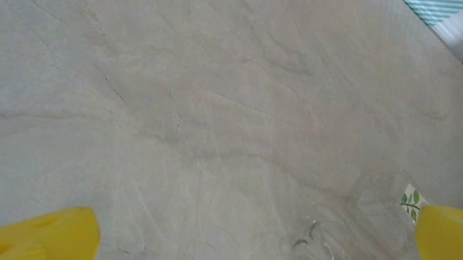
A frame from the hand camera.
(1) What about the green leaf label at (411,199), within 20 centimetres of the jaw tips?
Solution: nope
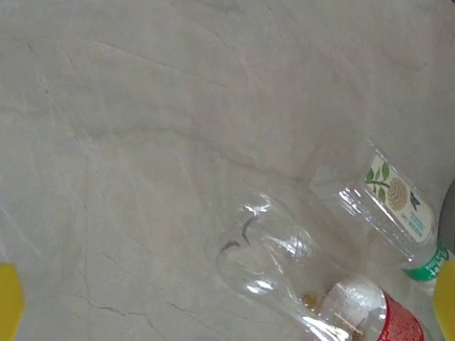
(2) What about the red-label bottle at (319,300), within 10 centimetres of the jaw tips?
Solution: nope
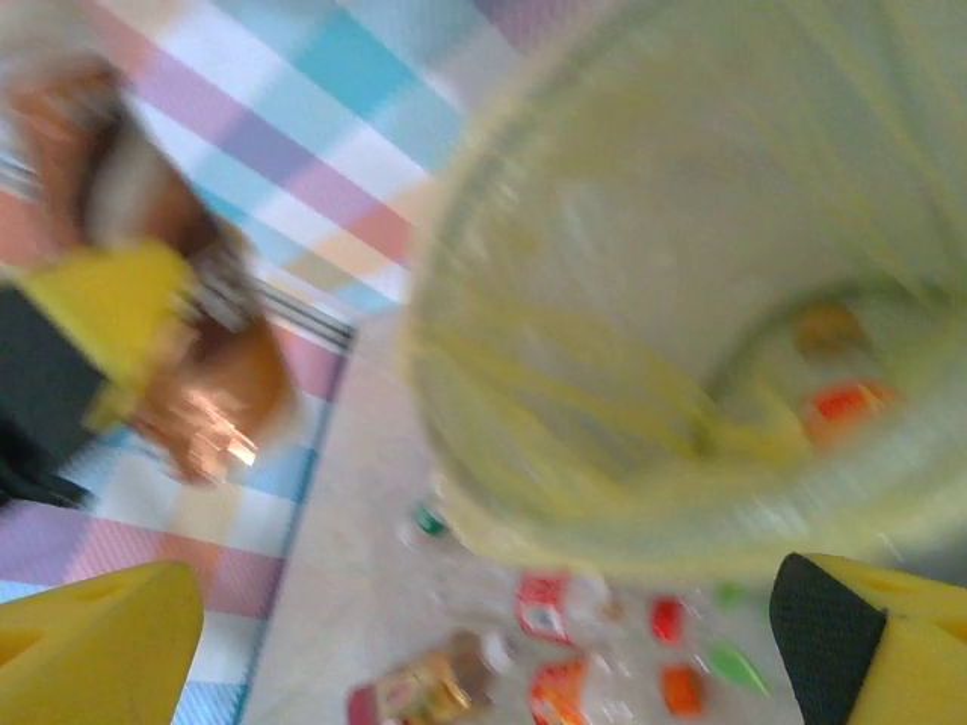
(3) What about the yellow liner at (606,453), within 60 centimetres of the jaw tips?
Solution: yep
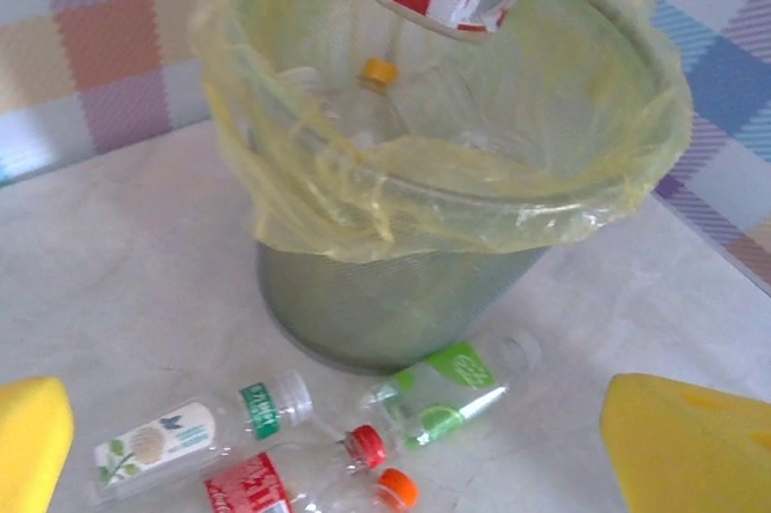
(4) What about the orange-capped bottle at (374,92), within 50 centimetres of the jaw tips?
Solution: yep
